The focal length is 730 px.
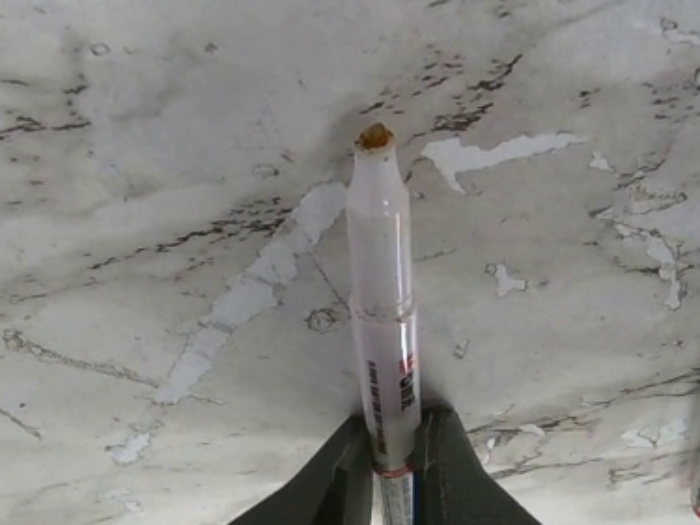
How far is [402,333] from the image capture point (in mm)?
115

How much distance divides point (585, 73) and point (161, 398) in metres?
0.094

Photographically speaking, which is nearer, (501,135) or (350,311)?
(501,135)

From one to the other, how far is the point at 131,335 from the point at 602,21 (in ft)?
0.277

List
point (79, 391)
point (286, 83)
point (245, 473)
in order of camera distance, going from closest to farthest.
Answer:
point (286, 83) < point (79, 391) < point (245, 473)

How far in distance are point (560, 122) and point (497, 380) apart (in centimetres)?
5.9

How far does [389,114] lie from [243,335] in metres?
0.049

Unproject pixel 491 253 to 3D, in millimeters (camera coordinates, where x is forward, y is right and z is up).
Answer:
(108, 21, 1)

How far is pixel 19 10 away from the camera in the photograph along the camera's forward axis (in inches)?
3.15

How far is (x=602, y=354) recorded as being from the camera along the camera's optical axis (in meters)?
0.128

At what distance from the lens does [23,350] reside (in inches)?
4.91

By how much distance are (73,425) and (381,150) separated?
90 mm

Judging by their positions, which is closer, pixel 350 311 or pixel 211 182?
pixel 211 182

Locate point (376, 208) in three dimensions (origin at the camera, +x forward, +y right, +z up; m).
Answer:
(0.095, 0.004, 0.007)

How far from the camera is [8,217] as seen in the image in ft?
0.335

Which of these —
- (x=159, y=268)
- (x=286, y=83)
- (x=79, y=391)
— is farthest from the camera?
(x=79, y=391)

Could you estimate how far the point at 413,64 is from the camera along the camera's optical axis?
8.4 cm

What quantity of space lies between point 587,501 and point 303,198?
126 mm

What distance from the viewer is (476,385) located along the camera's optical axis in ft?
0.444

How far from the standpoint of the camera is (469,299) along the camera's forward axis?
116 millimetres

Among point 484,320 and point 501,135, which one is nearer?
point 501,135

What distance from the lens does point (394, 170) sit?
93 millimetres

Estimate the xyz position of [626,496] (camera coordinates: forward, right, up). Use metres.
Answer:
(0.177, 0.071, -0.060)
